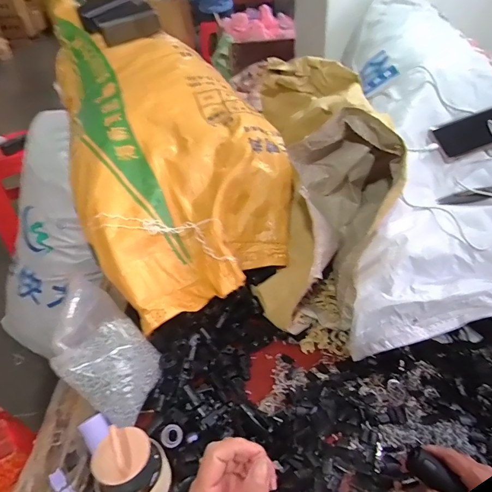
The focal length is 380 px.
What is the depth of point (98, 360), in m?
0.506
